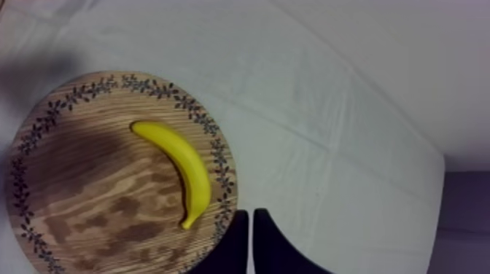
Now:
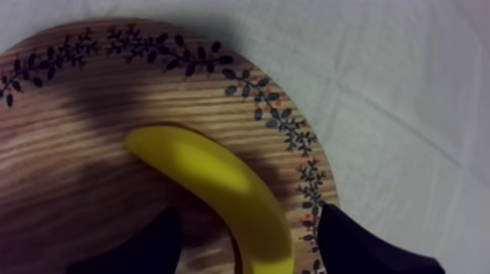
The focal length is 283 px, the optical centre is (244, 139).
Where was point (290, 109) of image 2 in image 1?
[205, 114]
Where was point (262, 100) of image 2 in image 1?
[192, 110]
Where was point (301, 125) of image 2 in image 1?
[211, 121]
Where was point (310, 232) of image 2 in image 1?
[219, 176]
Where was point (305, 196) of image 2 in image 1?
[215, 156]
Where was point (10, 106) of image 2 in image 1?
[70, 110]
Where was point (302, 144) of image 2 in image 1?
[212, 131]
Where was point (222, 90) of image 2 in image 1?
[174, 105]
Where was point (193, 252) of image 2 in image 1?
[161, 185]
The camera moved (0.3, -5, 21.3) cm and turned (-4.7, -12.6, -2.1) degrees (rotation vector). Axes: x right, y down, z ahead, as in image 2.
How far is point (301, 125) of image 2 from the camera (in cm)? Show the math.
Same point in image 1: (211, 121)
Lens distortion: small
Corrected for the turn = (211, 121) rotated by (4.7, 12.6, 2.1) degrees = (275, 97)
Shift in y = 97 - 125 = -28 px
Pixels from centre = 97 - 139 = -42 px
Depth = (focal length * move down - pixels from centre * move ahead) / shift = (283 * (-5) - (-42) * 21.3) / (-28) = (-1415 - (-894.6)) / (-28) = -520.4 / (-28) = 18.6 cm
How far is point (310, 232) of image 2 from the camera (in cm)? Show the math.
Same point in image 1: (219, 176)
Lens distortion: too large to triangulate
Depth ~ 19.8 cm
